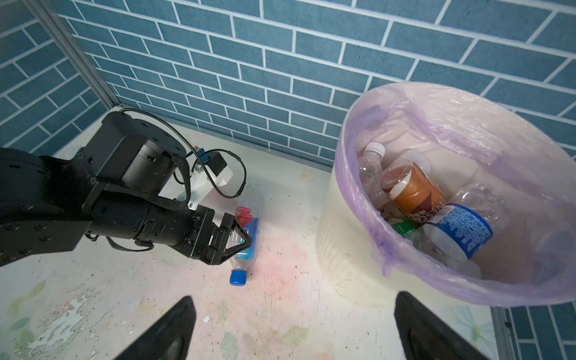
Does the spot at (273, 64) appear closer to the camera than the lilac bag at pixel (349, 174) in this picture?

no

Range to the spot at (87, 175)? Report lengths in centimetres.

17.7 cm

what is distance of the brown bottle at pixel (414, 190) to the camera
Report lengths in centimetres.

28.9 cm

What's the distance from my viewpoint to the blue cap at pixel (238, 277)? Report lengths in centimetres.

38.2 cm

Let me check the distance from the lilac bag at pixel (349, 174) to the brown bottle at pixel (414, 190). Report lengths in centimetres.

15.1 cm

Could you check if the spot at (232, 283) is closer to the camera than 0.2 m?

no

